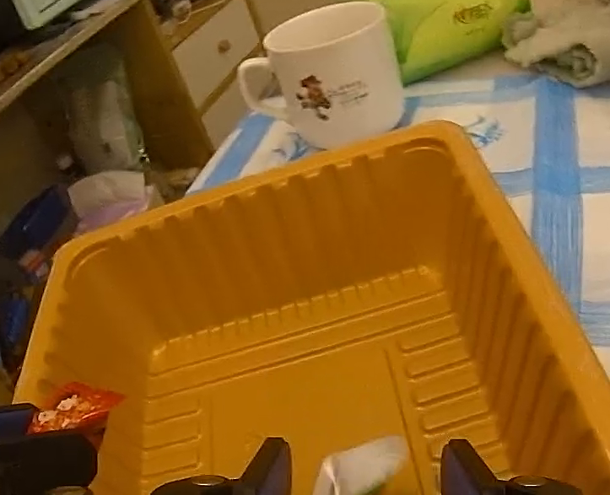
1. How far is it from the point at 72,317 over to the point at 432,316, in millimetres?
roughly 173 mm
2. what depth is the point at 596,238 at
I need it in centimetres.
roughly 29.9 cm
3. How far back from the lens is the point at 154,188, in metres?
roughly 1.028 m
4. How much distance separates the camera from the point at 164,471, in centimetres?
roughly 27.2 cm
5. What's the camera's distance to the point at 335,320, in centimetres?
roughly 31.2 cm
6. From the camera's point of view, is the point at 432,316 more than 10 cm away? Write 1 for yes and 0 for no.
1
